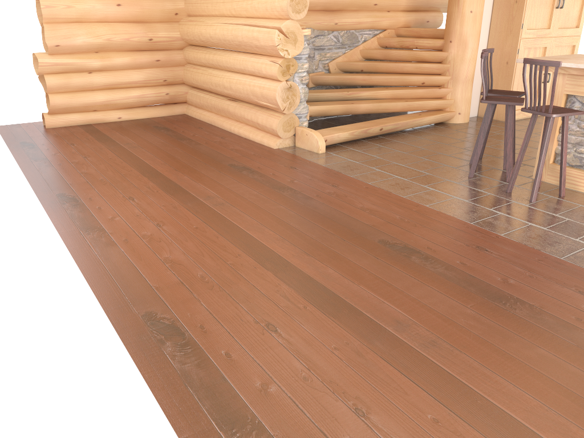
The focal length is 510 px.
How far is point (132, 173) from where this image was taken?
581 centimetres

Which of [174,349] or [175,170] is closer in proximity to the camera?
[174,349]

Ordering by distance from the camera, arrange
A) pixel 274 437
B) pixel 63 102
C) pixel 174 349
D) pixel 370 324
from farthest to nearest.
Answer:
pixel 63 102, pixel 370 324, pixel 174 349, pixel 274 437

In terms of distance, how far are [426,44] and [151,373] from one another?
24.4ft

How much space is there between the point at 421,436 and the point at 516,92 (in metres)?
4.78

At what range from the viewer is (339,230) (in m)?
4.30

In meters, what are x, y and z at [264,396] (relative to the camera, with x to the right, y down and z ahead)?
(-0.13, 0.86, 2.45)

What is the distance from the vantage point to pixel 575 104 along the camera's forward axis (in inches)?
202

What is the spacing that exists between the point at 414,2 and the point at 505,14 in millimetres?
1553

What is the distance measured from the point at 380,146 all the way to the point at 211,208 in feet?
10.1

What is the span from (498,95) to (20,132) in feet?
22.4

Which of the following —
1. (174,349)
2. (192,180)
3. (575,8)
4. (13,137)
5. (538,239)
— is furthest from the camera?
(575,8)

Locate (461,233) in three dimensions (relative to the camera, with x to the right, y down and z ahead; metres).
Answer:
(1.42, 0.12, 4.24)

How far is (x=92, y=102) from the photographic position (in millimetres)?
8224

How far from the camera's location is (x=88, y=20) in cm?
788

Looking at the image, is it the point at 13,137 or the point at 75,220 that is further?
the point at 13,137

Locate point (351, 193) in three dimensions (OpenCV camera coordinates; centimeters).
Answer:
(60, -27, 518)

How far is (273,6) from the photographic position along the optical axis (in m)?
6.35

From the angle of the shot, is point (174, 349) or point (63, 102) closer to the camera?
point (174, 349)

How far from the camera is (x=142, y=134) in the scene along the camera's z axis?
761 centimetres

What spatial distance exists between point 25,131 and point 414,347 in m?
7.25

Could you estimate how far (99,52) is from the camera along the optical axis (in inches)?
320

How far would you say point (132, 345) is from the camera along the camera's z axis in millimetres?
2817
